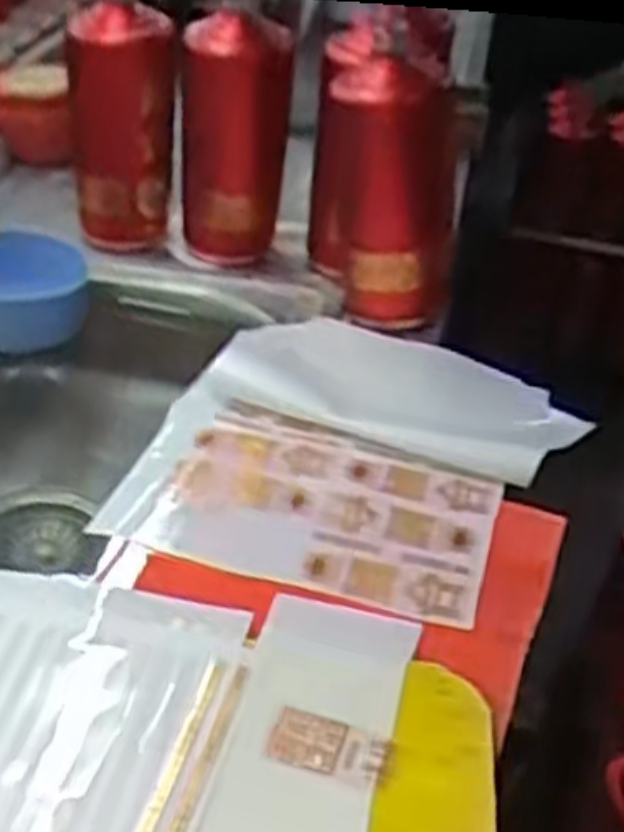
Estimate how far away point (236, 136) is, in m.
0.84
